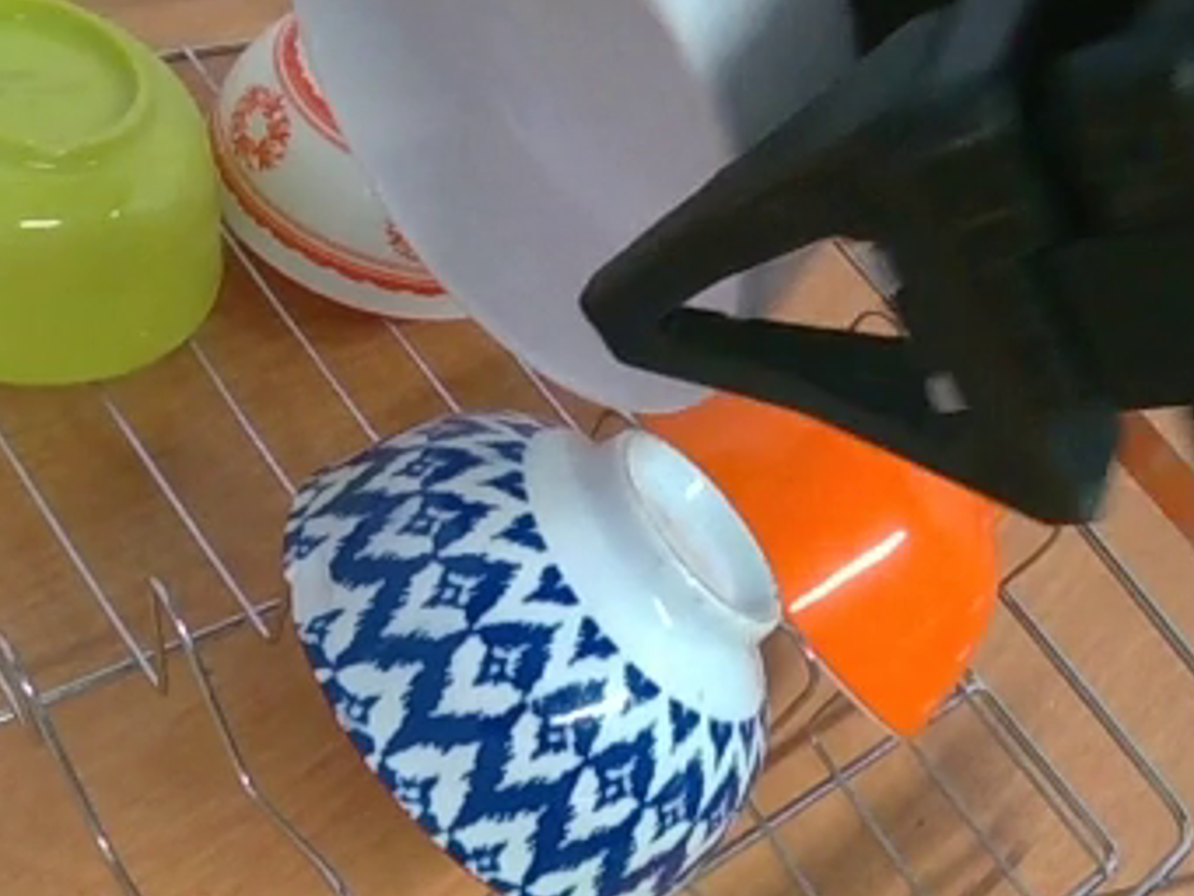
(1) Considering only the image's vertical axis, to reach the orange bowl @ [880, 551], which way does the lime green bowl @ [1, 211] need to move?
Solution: Down
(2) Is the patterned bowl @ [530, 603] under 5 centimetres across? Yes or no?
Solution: No
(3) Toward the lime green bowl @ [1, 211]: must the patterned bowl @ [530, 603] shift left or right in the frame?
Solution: Left
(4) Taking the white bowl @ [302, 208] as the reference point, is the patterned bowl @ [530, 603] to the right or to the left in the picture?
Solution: Right
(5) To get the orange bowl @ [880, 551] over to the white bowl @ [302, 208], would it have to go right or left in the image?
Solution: Left
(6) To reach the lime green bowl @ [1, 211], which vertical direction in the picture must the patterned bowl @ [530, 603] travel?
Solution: Up
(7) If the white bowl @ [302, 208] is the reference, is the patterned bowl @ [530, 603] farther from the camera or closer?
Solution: Closer
